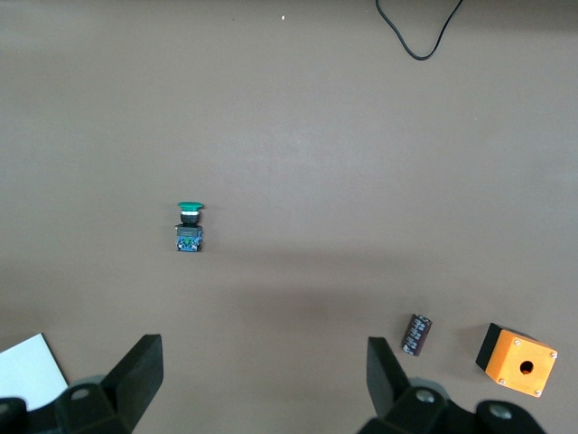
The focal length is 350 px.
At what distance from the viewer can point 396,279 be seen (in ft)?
1.929

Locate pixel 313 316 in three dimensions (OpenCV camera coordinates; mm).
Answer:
(38, 167, 594)

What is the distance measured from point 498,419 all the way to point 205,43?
0.614 meters

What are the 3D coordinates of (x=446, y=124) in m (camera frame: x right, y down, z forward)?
(0.255, -0.154, 0.570)

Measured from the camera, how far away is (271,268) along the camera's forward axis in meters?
0.590

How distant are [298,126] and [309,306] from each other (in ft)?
0.987

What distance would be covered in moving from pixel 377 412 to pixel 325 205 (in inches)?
18.23

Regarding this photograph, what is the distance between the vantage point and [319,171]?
0.578m

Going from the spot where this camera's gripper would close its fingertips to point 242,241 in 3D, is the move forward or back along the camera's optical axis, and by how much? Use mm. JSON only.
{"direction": "forward", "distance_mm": 424}

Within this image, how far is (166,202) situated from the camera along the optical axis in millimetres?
585

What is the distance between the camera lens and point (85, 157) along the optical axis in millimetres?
582

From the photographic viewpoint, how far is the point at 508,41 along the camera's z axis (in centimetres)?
56.0

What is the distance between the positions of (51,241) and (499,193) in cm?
76.0

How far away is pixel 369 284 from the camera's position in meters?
0.589

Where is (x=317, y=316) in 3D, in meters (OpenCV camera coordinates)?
(0.044, 0.167, 0.593)

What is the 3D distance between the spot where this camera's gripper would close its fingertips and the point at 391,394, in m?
0.066

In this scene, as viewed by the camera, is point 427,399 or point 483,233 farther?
point 483,233

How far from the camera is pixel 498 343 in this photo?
56.6cm

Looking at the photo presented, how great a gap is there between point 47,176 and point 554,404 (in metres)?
0.950

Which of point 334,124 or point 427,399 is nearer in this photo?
point 427,399

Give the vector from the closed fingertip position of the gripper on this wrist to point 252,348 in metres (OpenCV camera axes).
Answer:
(-0.056, 0.163, 0.434)

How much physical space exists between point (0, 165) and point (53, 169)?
90 mm

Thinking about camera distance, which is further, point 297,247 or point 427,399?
point 297,247

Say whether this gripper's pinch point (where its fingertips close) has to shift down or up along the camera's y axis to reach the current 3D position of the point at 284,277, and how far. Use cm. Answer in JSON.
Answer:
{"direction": "down", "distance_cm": 3.9}

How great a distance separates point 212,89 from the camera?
57.1cm
